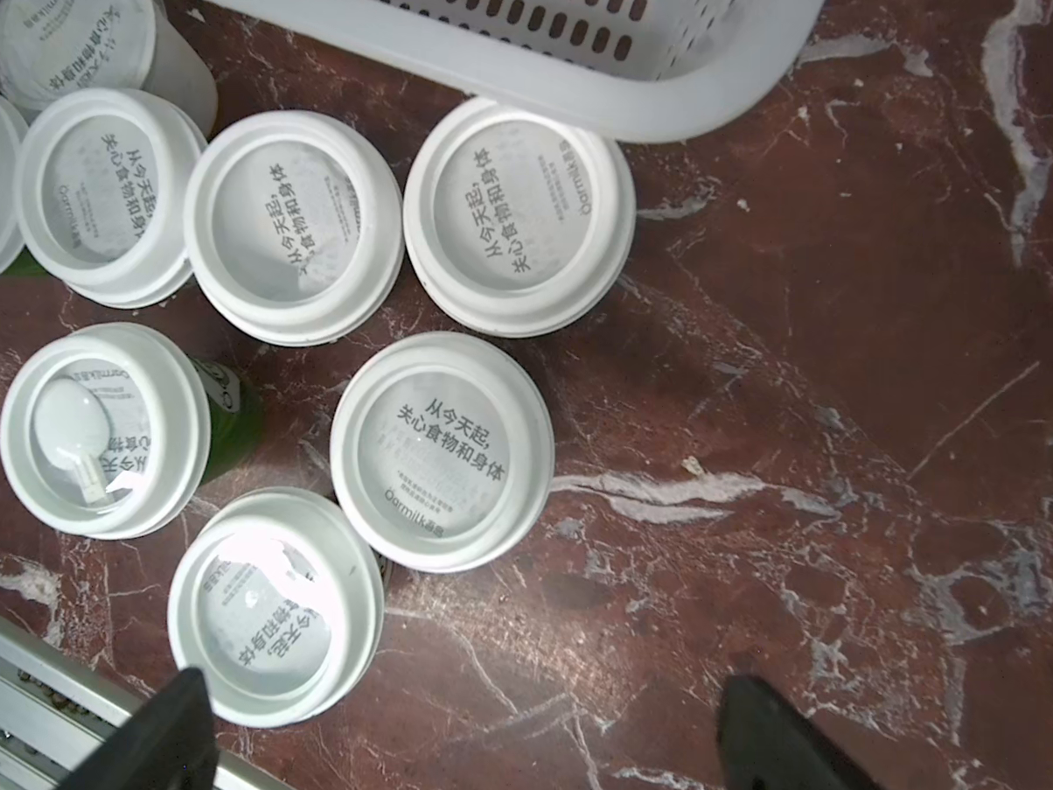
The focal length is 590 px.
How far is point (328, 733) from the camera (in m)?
0.27
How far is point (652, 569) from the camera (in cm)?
24.4
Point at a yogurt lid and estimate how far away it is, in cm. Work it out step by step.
Location: (519, 188)
Opposite edges: (406, 189), (624, 260)
Size in the image = √((624 − 406)² + (260 − 189)²) = 229 px
Physical size ≈ 6.9 cm
Depth = focal length × physical size / size in the image = 590 × 6.9 / 229 = 17.8 cm
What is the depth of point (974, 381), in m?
0.22
